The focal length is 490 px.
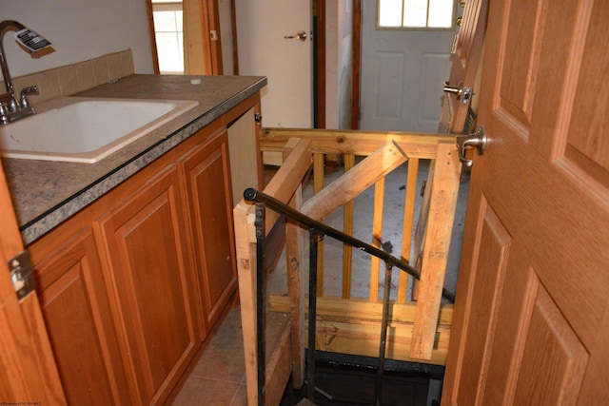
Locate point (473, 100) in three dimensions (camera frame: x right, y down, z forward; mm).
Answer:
(1142, -695, 3330)

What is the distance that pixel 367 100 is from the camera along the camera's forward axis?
490cm

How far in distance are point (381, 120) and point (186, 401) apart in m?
3.71

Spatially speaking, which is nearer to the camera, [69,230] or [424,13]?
[69,230]

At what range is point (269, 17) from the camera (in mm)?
3834

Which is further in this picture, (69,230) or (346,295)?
(346,295)

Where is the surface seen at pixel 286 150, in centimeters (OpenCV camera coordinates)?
(-6, -19, 178)

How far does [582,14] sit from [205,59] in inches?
120

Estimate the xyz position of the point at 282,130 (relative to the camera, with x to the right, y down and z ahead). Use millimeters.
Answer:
(-97, -315, 2146)

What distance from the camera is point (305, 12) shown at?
373 centimetres

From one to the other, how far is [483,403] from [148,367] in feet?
3.04

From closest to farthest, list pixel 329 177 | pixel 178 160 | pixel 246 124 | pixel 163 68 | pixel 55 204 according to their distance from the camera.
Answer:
1. pixel 55 204
2. pixel 178 160
3. pixel 246 124
4. pixel 329 177
5. pixel 163 68

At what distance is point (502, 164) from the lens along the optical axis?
1.03 meters

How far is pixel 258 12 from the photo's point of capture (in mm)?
3840

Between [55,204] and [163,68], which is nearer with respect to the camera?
[55,204]

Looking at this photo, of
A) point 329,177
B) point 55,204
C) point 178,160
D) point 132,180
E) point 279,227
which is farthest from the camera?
point 329,177

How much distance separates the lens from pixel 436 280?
1933mm

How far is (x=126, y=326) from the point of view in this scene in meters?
1.32

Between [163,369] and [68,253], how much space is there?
62cm

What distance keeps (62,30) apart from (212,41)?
161 centimetres

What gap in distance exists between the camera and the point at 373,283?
214 centimetres

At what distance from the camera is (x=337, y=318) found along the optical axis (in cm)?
222

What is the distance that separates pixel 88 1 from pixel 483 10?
5.24 feet
